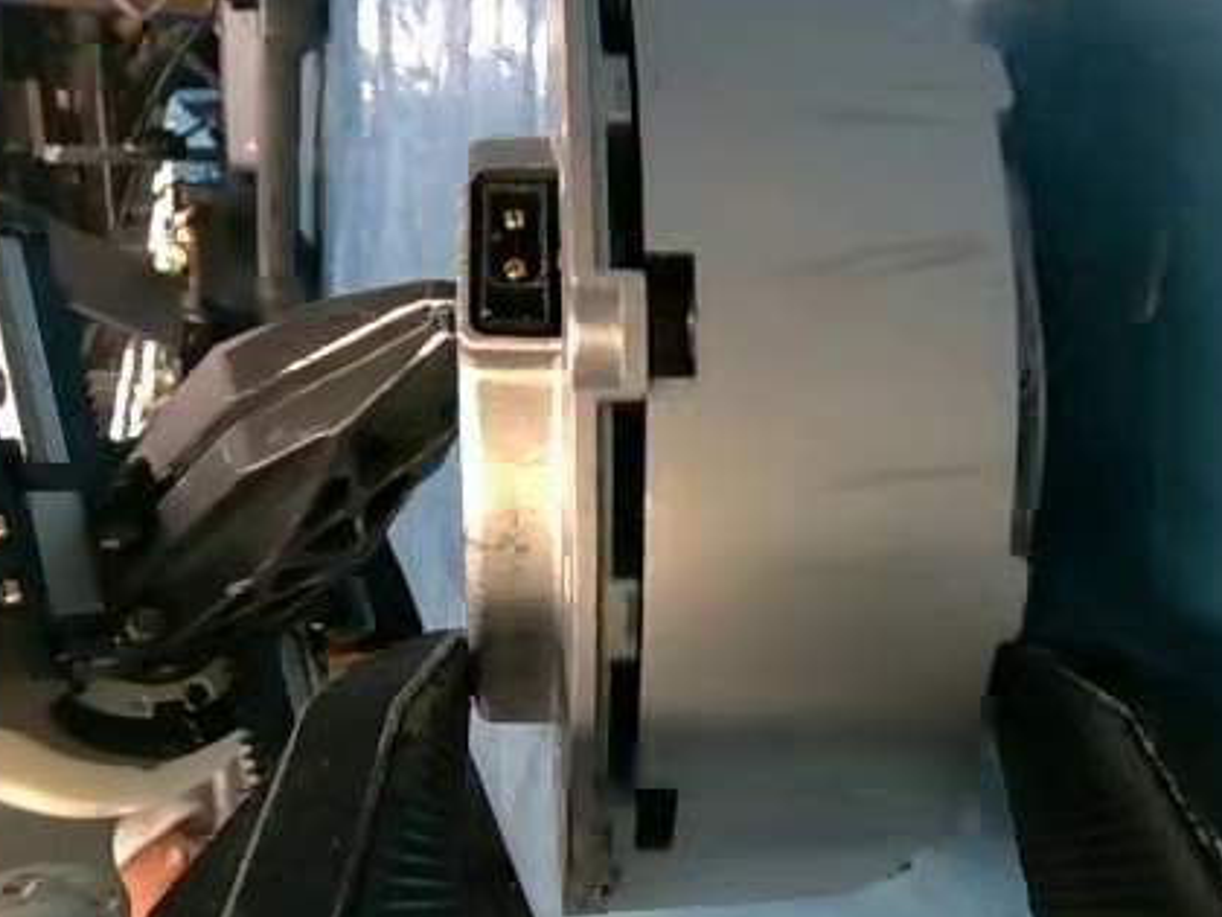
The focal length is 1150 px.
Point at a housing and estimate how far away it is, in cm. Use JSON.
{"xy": [798, 411], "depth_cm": 8.2}
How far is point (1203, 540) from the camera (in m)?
0.09
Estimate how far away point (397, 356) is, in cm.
12.5
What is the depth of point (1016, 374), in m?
0.08
